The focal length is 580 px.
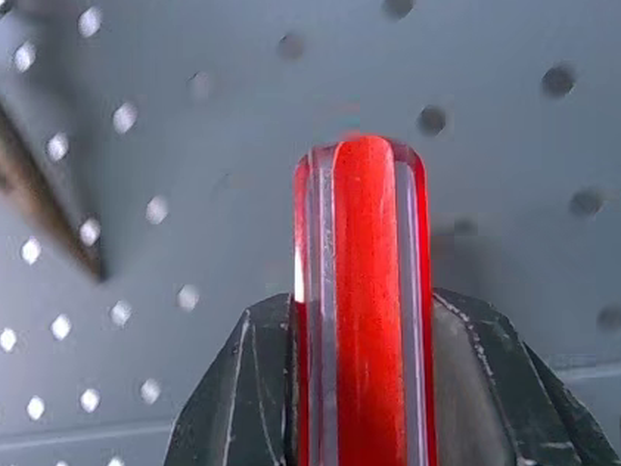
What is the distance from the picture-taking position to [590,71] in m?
0.115

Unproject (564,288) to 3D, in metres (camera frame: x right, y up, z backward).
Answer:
(0.054, -0.012, -0.123)

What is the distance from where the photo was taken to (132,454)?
0.171 m

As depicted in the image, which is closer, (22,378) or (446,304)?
(446,304)

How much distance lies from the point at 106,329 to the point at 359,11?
0.358ft

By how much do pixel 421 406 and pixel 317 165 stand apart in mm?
42

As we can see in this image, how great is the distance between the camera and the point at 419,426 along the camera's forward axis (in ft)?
0.277

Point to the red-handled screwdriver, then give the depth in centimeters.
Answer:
(359, 348), 8.7 centimeters

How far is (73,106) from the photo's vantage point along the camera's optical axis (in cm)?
15.8

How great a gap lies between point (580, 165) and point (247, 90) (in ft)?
0.248

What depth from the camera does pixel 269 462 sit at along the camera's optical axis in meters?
0.062

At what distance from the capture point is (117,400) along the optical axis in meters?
0.169

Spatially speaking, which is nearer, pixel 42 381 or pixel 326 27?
pixel 326 27

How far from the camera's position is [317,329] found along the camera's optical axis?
0.090m

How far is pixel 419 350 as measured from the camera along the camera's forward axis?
0.087 m

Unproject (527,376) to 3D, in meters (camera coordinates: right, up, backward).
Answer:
(0.027, -0.018, -0.072)

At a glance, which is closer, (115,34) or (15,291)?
(115,34)

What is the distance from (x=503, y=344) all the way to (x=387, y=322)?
1.7 cm
